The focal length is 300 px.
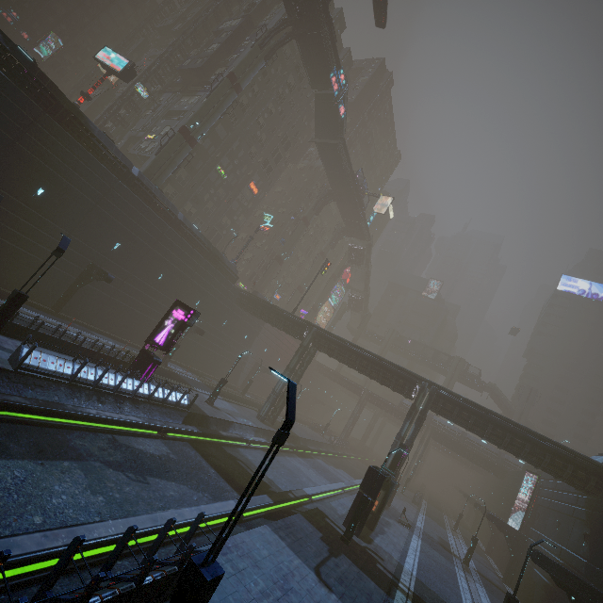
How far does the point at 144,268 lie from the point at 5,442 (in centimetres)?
2261

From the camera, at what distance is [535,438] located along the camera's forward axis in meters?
23.6

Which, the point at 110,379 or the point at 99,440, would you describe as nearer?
the point at 99,440

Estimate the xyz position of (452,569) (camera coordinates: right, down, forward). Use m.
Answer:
(11.76, 20.84, 23.44)

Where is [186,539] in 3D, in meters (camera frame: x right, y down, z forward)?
(-3.17, 6.54, 8.29)

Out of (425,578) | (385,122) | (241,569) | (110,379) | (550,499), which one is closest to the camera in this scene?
(241,569)

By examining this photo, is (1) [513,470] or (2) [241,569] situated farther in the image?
(1) [513,470]

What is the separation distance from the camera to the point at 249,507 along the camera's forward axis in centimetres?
1422

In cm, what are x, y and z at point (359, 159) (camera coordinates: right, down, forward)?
(1434, -3510, 7462)

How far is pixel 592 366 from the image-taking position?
2852 inches

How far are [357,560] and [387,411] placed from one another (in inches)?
1943

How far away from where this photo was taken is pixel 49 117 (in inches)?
830

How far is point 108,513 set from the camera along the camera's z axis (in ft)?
32.4

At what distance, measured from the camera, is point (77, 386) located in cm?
1459

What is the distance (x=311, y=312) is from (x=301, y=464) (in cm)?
4060

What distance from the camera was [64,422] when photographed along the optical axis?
12789 mm

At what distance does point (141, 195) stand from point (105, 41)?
67257mm

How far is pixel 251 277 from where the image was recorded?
57094 mm

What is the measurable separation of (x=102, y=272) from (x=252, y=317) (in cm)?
2355

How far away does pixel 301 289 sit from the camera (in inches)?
2435

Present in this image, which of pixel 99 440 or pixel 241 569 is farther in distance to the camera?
pixel 99 440

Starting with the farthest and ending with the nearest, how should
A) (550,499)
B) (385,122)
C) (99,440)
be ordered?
(385,122)
(550,499)
(99,440)

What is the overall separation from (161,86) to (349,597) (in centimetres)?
6104
